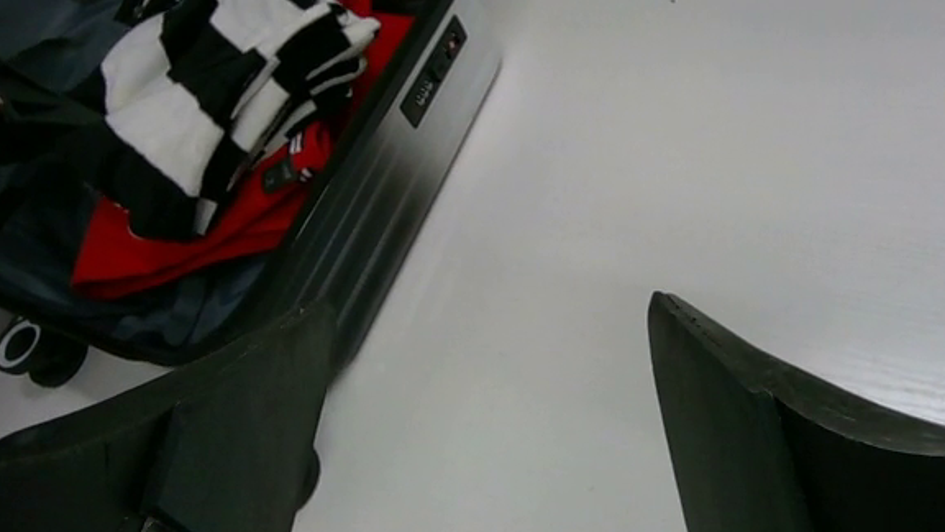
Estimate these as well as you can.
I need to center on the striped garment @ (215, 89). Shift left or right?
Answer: left
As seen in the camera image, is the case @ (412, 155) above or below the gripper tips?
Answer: above
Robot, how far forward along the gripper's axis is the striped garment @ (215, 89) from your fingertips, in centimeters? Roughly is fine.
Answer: 29 cm
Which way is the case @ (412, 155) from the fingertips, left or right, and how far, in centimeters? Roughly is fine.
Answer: left 7 cm
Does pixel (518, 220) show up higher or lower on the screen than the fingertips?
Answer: higher
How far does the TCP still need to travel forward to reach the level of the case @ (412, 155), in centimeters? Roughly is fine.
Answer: 28 cm
